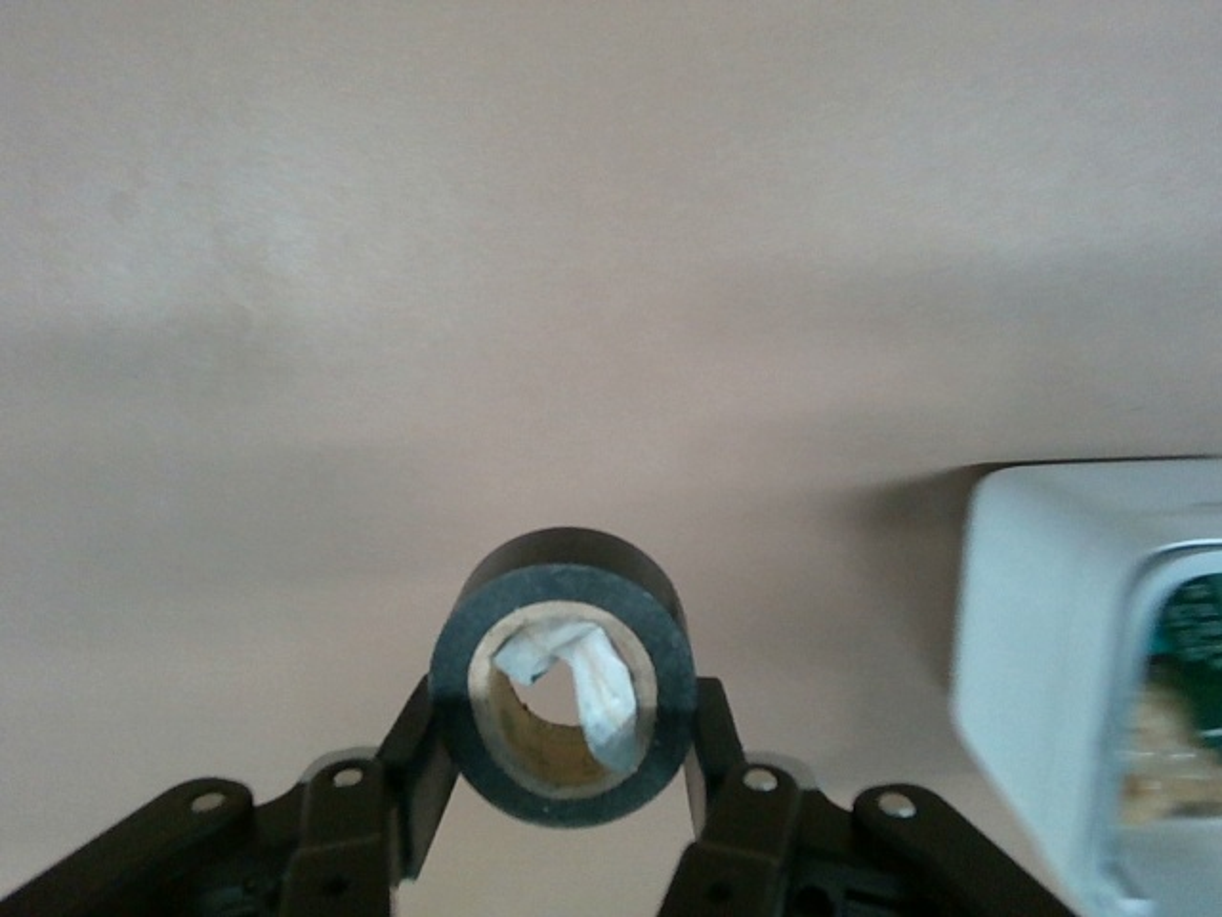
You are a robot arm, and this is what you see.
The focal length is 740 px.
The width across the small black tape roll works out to 5.1 cm.
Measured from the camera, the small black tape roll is 14.6 cm away.
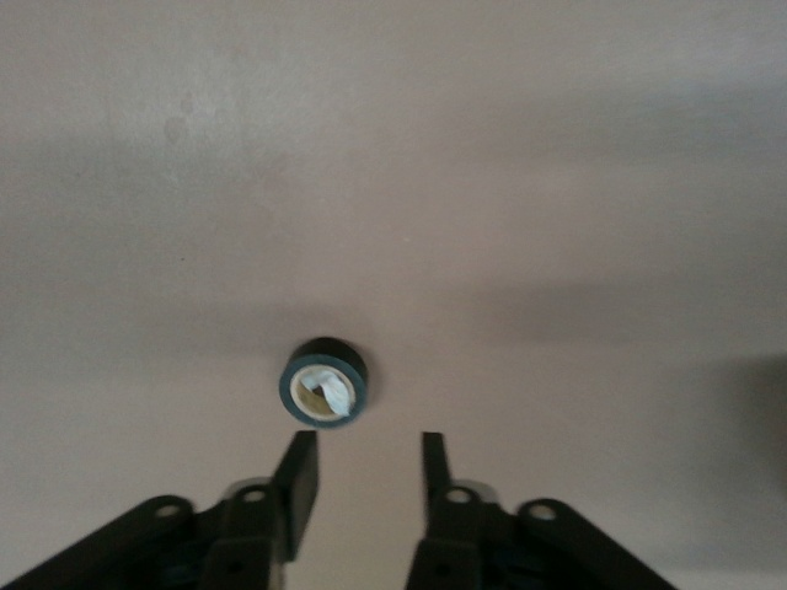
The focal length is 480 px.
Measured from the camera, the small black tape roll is 26.8 cm away.
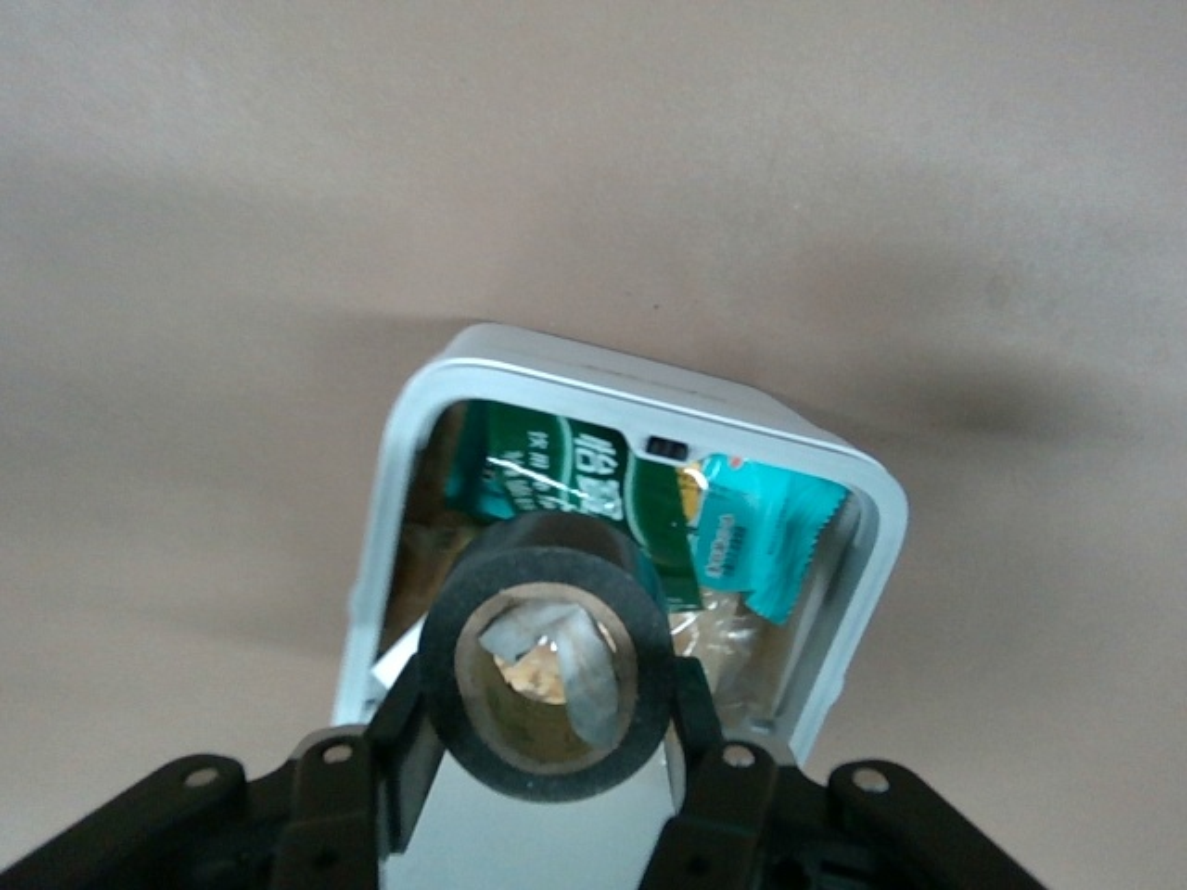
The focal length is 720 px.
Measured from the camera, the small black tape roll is 15.0 cm away.
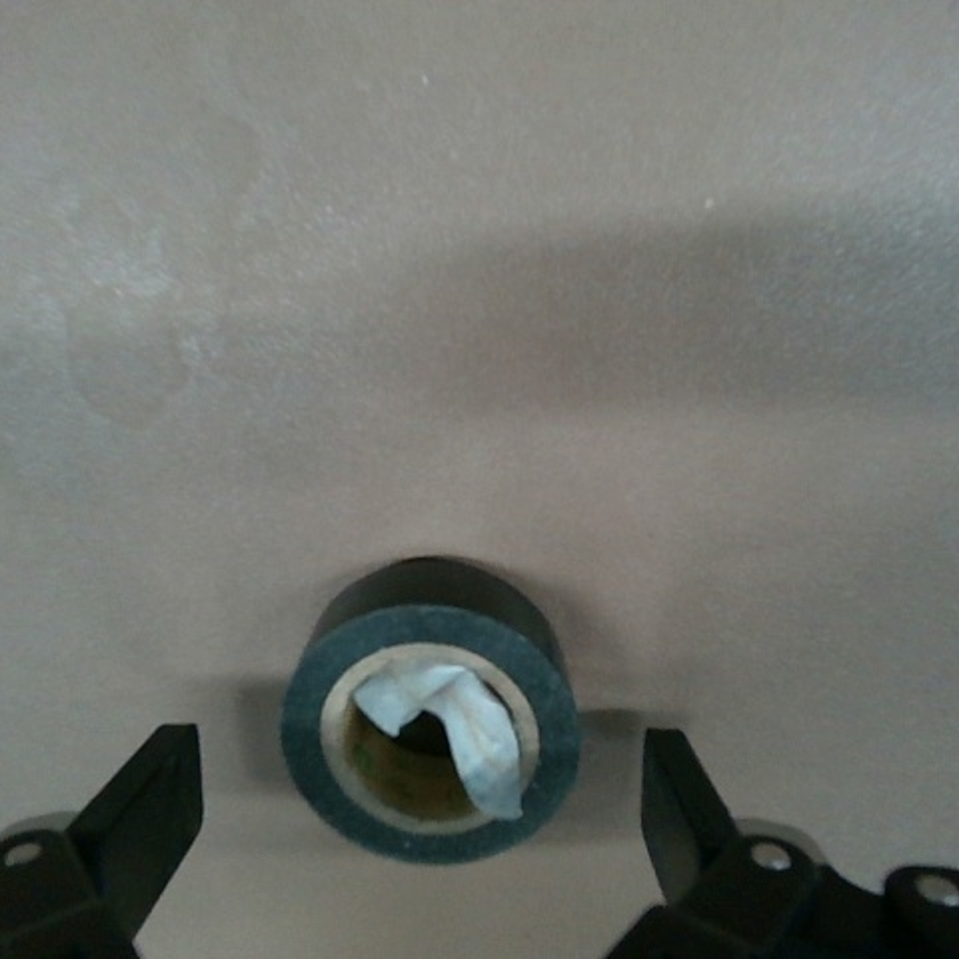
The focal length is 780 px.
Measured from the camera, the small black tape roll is 13.9 cm away.
